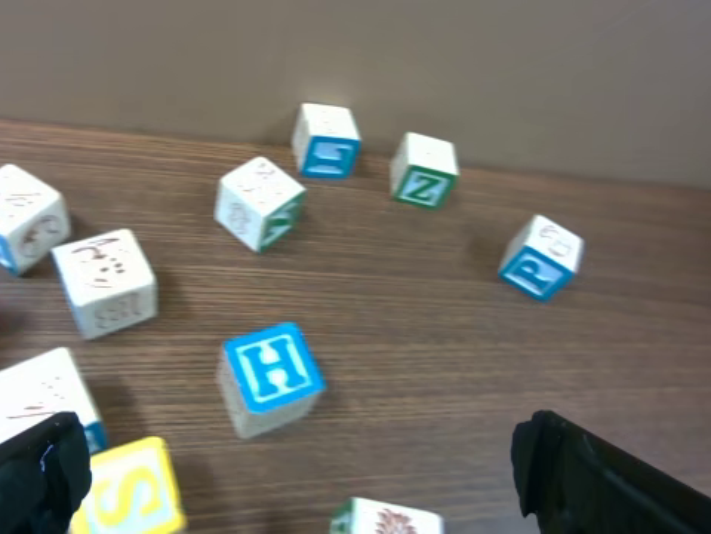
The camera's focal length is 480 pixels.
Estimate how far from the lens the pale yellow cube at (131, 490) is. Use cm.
13.7 cm

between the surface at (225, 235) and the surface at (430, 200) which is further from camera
The surface at (430, 200)

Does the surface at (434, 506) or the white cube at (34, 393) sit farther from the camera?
The surface at (434, 506)

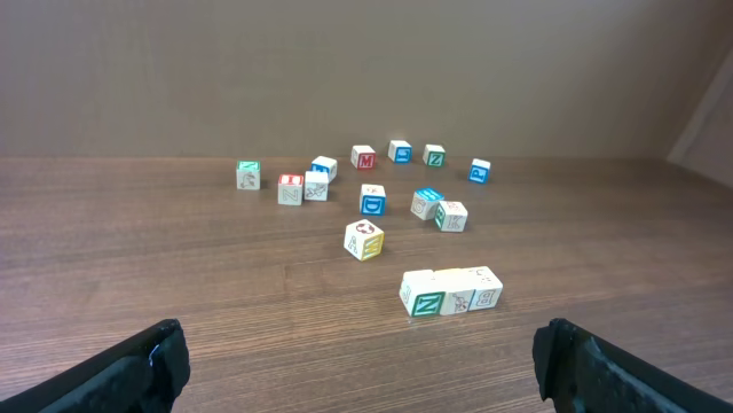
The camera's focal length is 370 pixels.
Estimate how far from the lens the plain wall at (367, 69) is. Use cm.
59.1 cm

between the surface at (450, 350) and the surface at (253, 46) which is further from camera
The surface at (253, 46)

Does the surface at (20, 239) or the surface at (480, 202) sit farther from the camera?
The surface at (480, 202)

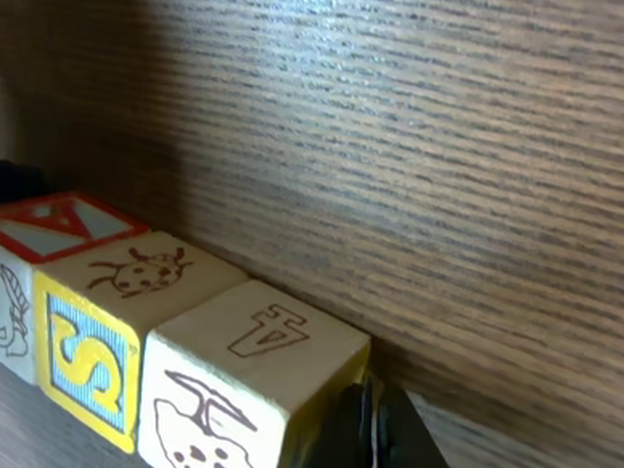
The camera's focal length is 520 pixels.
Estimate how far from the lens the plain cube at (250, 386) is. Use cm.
8.5 cm

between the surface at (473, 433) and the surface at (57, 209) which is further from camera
The surface at (57, 209)

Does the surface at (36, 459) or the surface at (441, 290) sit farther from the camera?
The surface at (36, 459)

